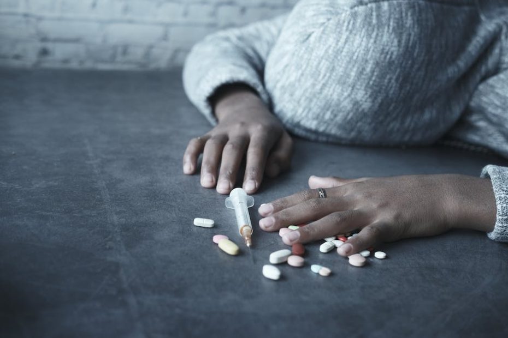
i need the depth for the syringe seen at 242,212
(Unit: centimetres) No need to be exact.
~71 cm
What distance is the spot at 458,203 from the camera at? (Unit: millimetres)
~714 mm
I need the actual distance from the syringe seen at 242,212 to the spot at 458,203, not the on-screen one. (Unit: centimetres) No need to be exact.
~19 cm
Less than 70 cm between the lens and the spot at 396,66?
No
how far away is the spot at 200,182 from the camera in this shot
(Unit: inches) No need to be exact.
~31 in
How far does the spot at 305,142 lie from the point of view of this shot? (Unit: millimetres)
~902 mm
